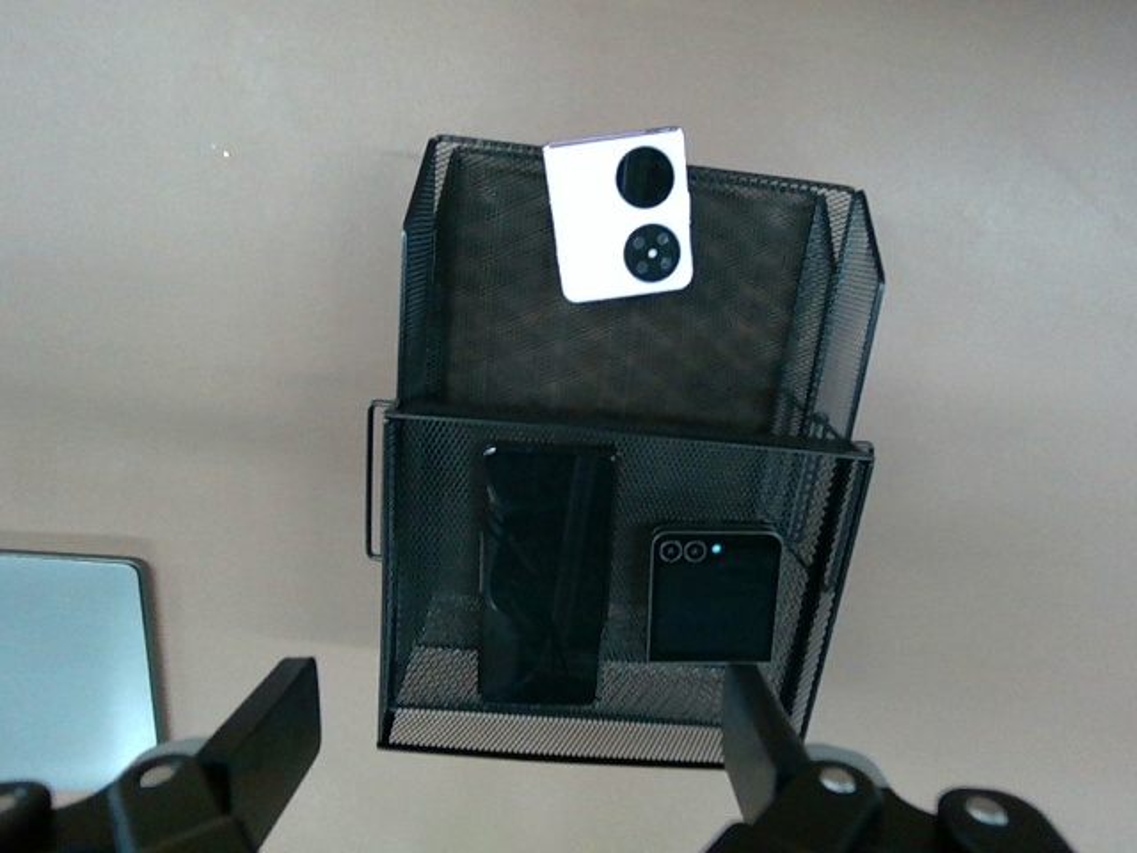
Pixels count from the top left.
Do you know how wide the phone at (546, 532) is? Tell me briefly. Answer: From the image, the width of the phone at (546, 532) is estimated at 0.069 m.
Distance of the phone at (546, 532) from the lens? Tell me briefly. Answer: The phone at (546, 532) has a depth from the camera of 0.363 m.
